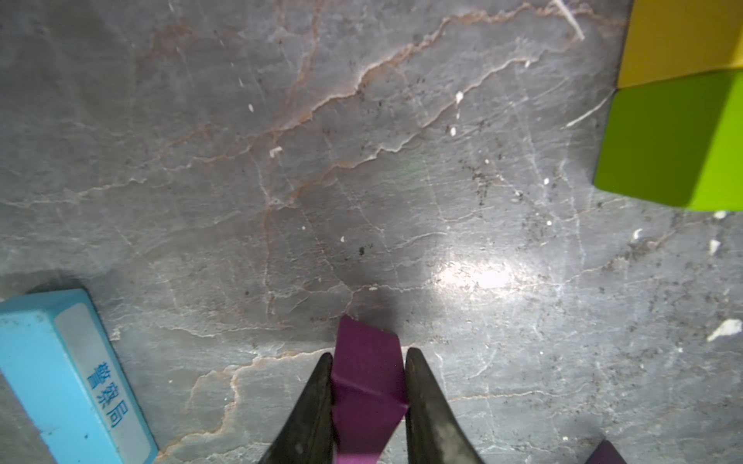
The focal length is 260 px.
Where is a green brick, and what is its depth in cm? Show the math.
Location: (671, 150)
Edge pixels: (668, 80), (668, 204)
Size in the image = 204 − 80 = 124 px
Actual size ≈ 3.0 cm
Distance from the camera = focal length × actual size / size in the image = 260 × 3.0 / 124 = 6.3 cm
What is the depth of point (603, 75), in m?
0.080
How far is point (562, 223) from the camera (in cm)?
9.3
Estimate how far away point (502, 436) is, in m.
0.121
